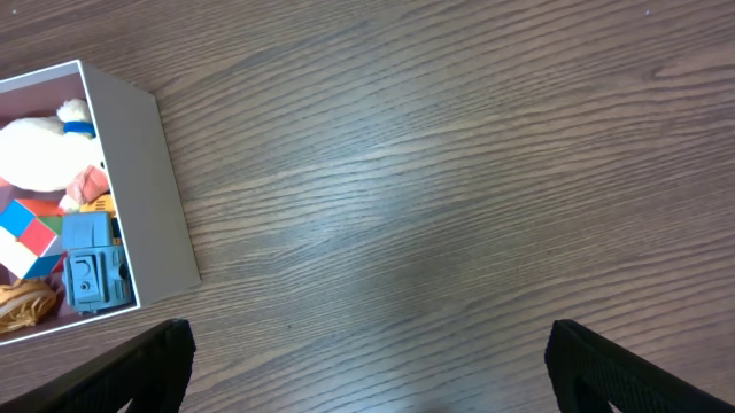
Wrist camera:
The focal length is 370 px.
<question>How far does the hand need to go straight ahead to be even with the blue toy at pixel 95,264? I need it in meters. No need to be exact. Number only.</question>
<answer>0.17</answer>
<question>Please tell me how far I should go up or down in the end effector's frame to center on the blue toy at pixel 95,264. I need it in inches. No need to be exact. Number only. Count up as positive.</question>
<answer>-4</answer>
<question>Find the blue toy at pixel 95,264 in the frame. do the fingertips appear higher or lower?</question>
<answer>lower</answer>
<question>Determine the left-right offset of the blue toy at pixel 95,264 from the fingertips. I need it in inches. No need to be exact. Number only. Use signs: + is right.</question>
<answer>-8</answer>
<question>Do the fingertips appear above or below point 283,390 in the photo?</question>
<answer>above</answer>
